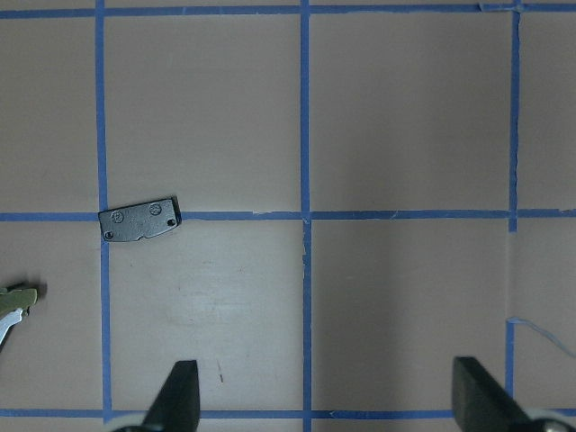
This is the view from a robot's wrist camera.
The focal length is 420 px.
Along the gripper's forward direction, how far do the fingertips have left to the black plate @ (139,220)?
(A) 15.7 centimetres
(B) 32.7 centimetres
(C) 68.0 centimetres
(B)

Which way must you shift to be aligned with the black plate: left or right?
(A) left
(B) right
(A)

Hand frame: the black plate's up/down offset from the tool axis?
1.7 centimetres up

